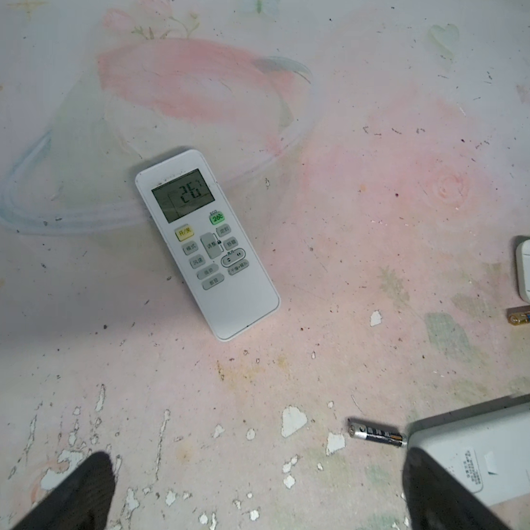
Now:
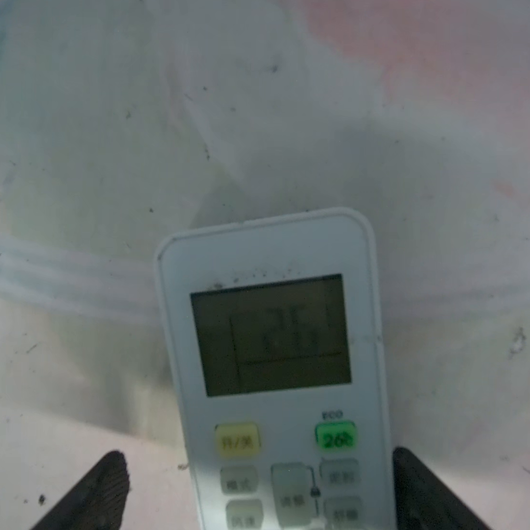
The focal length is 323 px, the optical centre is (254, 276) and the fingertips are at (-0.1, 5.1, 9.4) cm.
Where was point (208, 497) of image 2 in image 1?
[180, 258]
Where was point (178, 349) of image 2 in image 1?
[152, 210]
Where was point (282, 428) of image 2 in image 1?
[198, 222]
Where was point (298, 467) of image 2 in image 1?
[209, 234]
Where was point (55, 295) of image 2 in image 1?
[91, 226]
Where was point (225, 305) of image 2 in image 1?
[164, 190]
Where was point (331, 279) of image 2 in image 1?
[195, 171]
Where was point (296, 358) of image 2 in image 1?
[194, 200]
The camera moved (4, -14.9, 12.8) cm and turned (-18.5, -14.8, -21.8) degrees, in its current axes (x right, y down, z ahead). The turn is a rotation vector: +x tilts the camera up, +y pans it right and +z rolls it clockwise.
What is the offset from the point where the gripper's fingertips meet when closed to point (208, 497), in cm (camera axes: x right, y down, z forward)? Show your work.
In image 1: (180, 258)
Lens distortion: small
With the camera's turn undone = (180, 258) rotated by (18.5, 14.8, 21.8) degrees = (294, 139)
Shift in y = 139 - 497 = -358 px
Pixels from centre = 139 - 276 = -137 px
Depth = (focal length * move down - pixels from centre * move ahead) / shift = (323 * (-14.9) - (-137) * 12.8) / (-358) = (-4812.7 - (-1753.6)) / (-358) = -3059.1 / (-358) = 8.5 cm
Right of the camera ≈ -1.2 cm
Down from the camera ≈ 5.4 cm
Offset = (right, down, depth) - fingertips = (-1.2, 5.4, 8.5) - (-0.1, 5.1, 9.4) = (-1.1, 0.3, -0.9) cm
Between the fingers? yes
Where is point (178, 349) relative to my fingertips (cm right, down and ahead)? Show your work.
In image 1: (152, 210)
Lens distortion: small
With the camera's turn undone = (152, 210) rotated by (18.5, 14.8, 21.8) degrees = (285, 74)
Shift in y = 74 - 349 = -275 px
Pixels from centre = 74 - 276 = -202 px
Depth = (focal length * move down - pixels from centre * move ahead) / shift = (323 * (-14.9) - (-202) * 12.8) / (-275) = (-4812.7 - (-2585.6)) / (-275) = -2227.1 / (-275) = 8.1 cm
Right of the camera = (x - centre x) * depth / focal length = (178 - 254) * 8.1 / 323 = -1.9 cm
Down from the camera = (y - centre y) * depth / focal length = (349 - 276) * 8.1 / 323 = 1.8 cm
Offset = (right, down, depth) - fingertips = (-1.9, 1.8, 8.1) - (-0.1, 5.1, 9.4) = (-1.8, -3.3, -1.3) cm
Between the fingers? no
